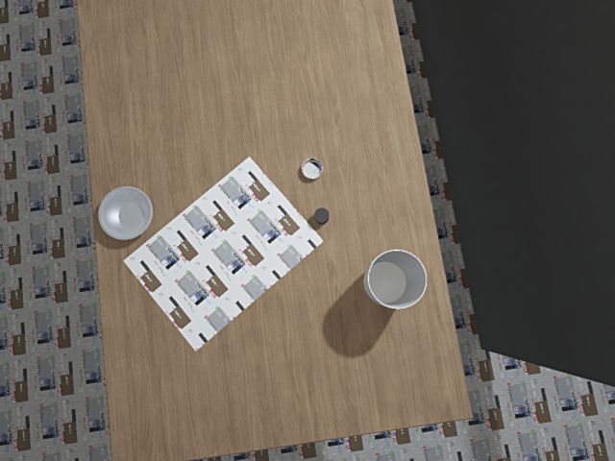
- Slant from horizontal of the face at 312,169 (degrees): 0 deg
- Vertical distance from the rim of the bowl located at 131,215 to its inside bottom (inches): 1.0 in
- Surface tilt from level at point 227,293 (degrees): 0 deg
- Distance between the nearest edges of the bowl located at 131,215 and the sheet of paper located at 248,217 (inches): 0.8 in
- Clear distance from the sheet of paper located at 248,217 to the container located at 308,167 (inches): 2.1 in
